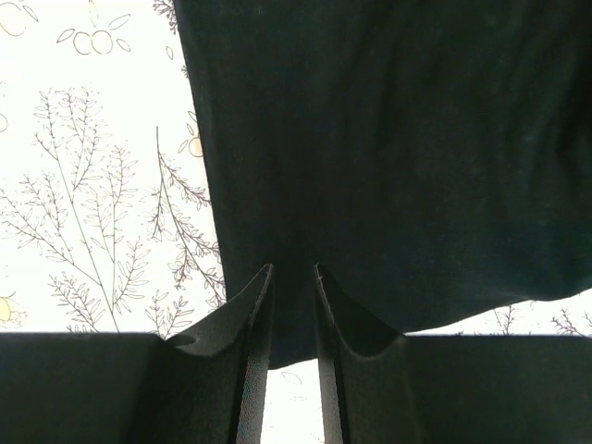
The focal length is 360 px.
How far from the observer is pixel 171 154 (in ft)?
0.540

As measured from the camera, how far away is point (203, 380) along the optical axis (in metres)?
0.048

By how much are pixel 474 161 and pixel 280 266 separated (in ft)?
0.329

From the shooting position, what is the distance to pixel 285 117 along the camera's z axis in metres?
0.158

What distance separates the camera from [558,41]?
153 millimetres

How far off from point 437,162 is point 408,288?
61 millimetres

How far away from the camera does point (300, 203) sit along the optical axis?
16.5 centimetres

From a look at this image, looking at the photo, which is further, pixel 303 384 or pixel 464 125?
pixel 303 384

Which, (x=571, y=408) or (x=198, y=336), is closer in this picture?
(x=571, y=408)

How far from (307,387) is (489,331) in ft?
0.336

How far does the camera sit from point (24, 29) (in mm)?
150

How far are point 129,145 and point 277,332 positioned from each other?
0.112 m

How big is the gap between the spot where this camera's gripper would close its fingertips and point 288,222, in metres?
0.027

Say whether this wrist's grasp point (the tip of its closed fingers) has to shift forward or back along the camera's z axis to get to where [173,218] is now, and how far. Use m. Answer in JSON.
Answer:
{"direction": "forward", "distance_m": 0.022}

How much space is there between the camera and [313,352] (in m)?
0.186

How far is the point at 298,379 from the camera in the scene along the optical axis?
194mm

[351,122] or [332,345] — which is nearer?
[332,345]

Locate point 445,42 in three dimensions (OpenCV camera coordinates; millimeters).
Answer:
(64, -79, 155)

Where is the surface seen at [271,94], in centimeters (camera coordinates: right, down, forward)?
(-1.1, -5.6, 15.6)

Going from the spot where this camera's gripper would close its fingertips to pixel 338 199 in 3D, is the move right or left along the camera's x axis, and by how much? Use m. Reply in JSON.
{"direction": "right", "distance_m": 0.020}

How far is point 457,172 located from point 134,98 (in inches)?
5.78

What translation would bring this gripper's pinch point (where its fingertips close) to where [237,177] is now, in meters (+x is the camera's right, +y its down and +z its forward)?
(-0.025, -0.041, 0.013)

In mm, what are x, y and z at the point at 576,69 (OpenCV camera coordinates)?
(121, -68, 155)

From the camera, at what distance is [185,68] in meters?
0.157

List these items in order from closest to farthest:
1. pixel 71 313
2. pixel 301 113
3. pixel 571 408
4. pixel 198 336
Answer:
pixel 571 408
pixel 198 336
pixel 301 113
pixel 71 313

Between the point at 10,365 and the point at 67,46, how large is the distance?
166mm

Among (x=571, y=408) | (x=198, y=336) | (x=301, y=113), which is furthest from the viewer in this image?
(x=301, y=113)
